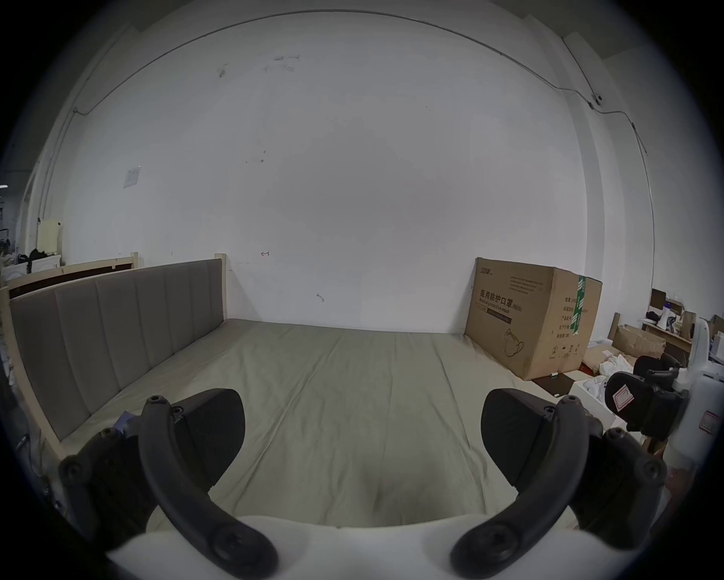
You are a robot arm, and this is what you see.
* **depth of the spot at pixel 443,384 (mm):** 702
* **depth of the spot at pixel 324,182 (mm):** 1071
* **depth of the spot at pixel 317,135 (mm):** 1012
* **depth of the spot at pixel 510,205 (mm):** 1157
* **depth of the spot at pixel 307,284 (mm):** 1168
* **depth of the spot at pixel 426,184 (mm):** 1110
